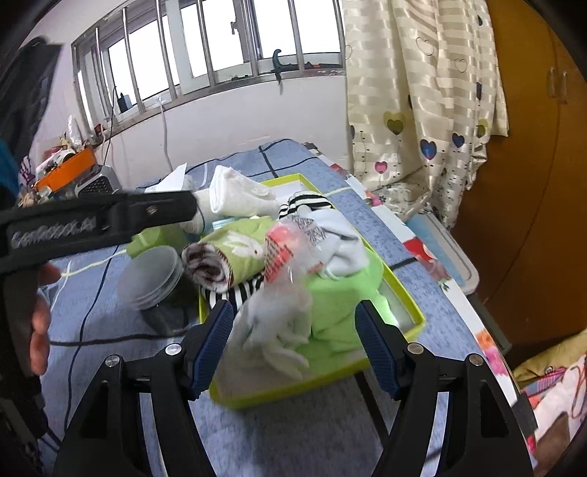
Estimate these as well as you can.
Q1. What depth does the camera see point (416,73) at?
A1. around 13 in

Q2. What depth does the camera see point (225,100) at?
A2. around 23 in

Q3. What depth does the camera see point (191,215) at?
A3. around 5 in

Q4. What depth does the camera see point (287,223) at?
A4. around 6 in

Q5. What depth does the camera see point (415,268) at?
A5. around 8 in

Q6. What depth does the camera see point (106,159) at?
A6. around 24 in

